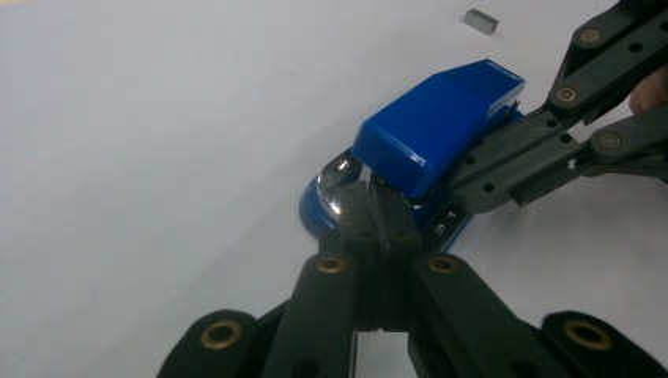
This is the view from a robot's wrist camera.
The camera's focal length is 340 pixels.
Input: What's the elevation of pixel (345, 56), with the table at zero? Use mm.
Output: 0
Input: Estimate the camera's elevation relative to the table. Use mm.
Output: 116
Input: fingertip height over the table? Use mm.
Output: 24
